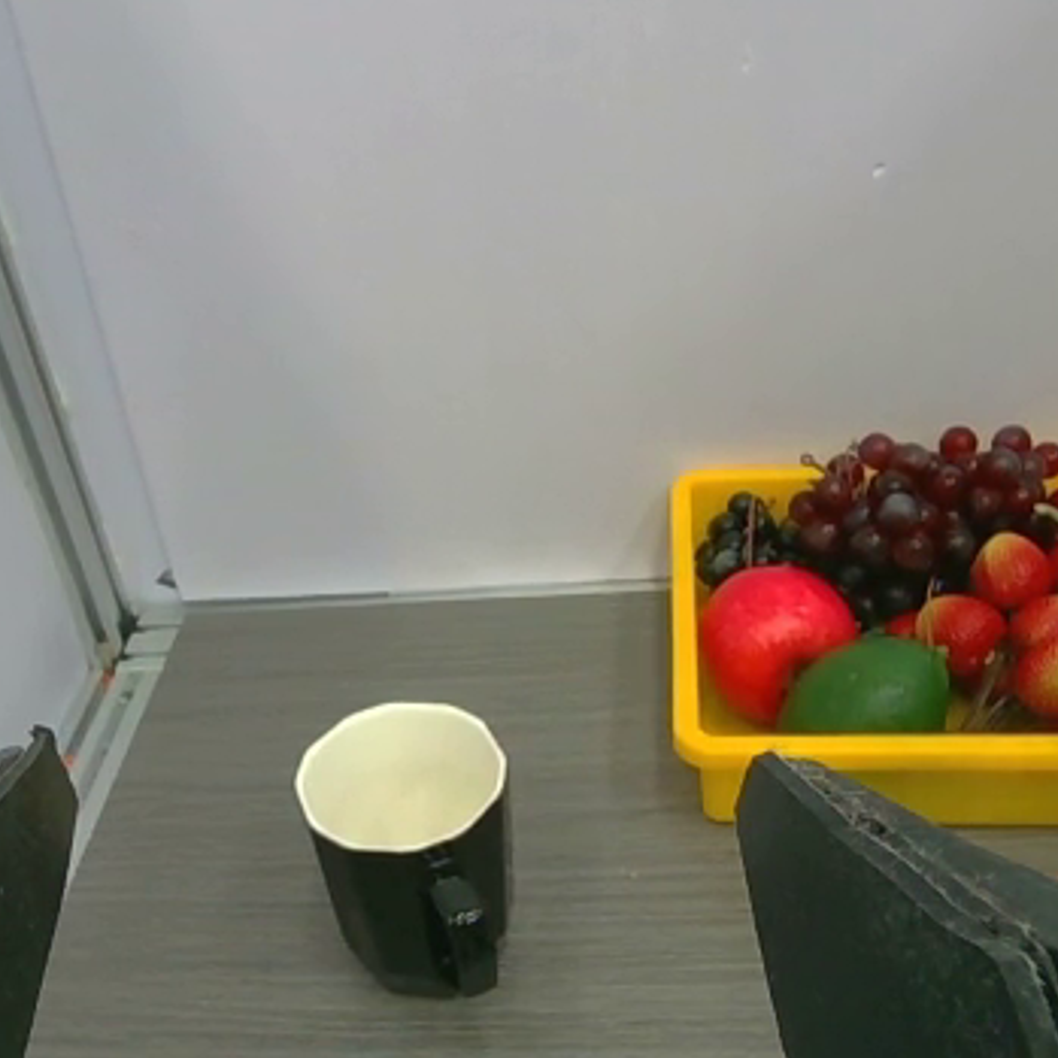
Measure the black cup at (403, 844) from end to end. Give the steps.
Physical size ≈ 12.1 cm
Edge pixels: (397, 704), (410, 991)
Apparent size = √((410 - 397)² + (991 - 704)²) = 287 px
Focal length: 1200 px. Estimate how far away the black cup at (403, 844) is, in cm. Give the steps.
Distance = focal length · physical size / apparent size = 1200 · 12.1 / 287 = 50.6 cm
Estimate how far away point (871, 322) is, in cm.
65.0
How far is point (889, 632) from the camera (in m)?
0.615
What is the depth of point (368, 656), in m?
0.714
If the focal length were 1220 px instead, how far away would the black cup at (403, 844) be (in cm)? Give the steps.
Distance = focal length · physical size / apparent size = 1220 · 12.1 / 287 = 51.4 cm
